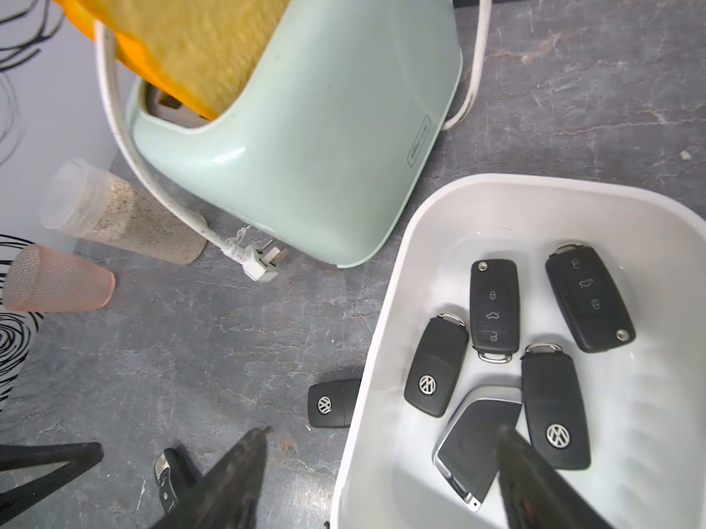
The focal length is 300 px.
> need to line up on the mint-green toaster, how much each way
Left: 1.6 inches / up: 2.5 inches.
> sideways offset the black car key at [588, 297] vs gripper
Right: 5.2 inches.
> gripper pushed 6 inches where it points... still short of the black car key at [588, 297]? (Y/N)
N.
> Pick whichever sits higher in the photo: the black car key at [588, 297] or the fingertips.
The black car key at [588, 297].
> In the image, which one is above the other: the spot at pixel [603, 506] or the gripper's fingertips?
The gripper's fingertips.
